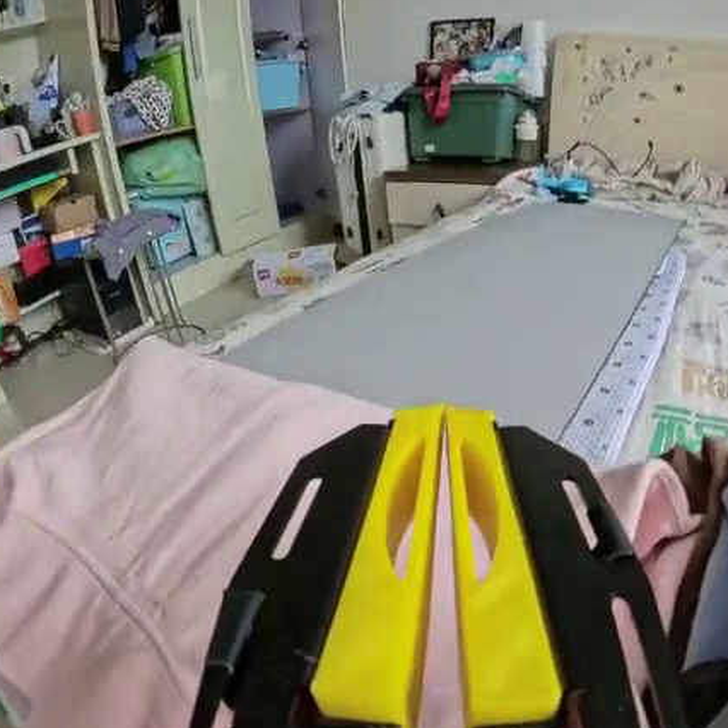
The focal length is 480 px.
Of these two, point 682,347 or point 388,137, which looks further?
point 388,137

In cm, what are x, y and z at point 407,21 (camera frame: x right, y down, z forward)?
(19.0, -206.0, 251.6)

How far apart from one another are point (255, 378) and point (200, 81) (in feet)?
8.59

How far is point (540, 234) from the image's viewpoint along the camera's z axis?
3.884 ft

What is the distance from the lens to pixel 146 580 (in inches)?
13.17

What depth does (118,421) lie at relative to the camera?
1.833 ft

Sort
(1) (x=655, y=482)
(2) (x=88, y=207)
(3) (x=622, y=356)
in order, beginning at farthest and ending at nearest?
(2) (x=88, y=207)
(3) (x=622, y=356)
(1) (x=655, y=482)

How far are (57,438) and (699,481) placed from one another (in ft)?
2.27

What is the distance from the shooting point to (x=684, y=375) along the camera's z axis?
55.0cm

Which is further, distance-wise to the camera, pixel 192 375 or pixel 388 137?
pixel 388 137

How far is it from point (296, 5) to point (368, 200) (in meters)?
1.74

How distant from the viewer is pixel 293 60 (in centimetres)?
298.0

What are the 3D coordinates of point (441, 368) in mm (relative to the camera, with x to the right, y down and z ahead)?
(96, 4, 587)

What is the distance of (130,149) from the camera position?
2469 millimetres

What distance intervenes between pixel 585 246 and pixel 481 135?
1442 mm

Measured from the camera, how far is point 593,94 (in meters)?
2.04

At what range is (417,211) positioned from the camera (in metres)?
2.28

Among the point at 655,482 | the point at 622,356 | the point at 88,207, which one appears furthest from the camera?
the point at 88,207

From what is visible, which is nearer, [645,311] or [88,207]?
[645,311]

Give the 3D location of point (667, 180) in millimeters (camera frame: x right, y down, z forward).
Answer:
(1207, -795, 1659)

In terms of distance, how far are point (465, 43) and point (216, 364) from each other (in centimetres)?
258.9

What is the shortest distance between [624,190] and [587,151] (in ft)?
1.02

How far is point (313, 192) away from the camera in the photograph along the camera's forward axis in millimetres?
3540
